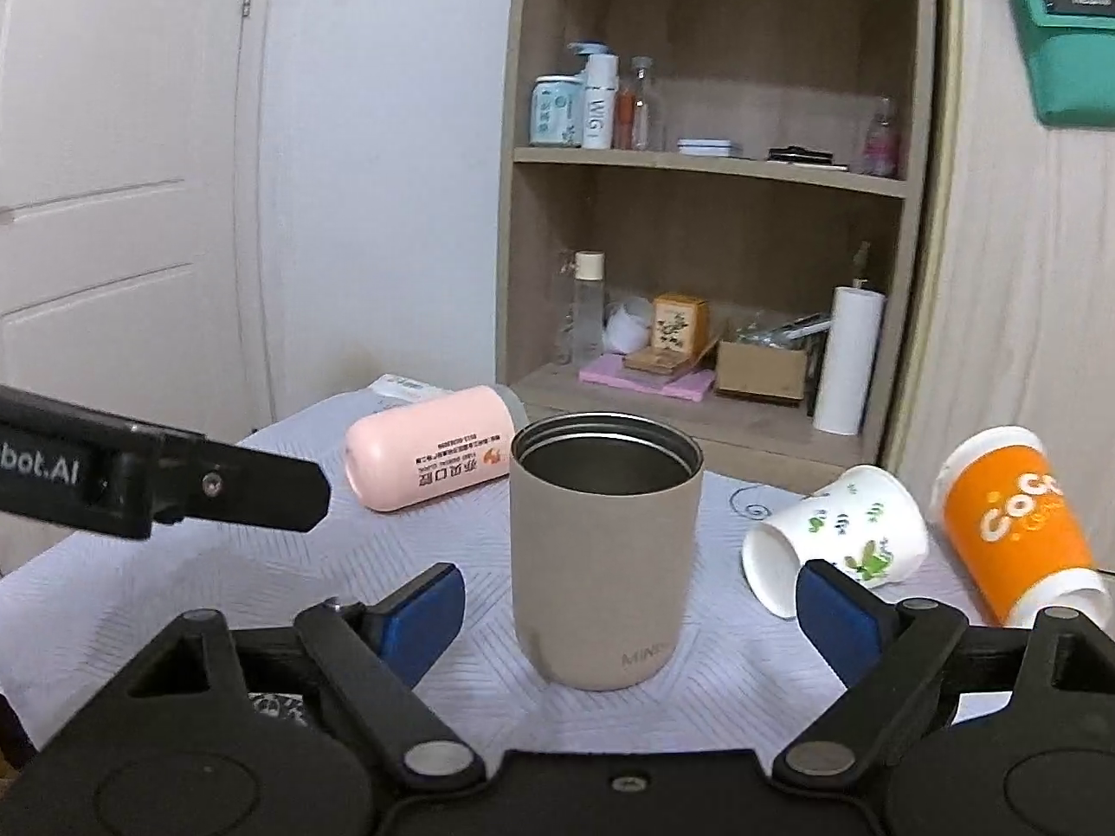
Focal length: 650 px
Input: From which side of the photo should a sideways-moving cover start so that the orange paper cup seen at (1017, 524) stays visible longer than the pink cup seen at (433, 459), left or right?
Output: Left.
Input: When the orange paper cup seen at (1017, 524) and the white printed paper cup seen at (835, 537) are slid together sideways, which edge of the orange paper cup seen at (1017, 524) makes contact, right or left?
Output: Left.
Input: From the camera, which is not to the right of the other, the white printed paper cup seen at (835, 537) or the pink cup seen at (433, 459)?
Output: The pink cup.
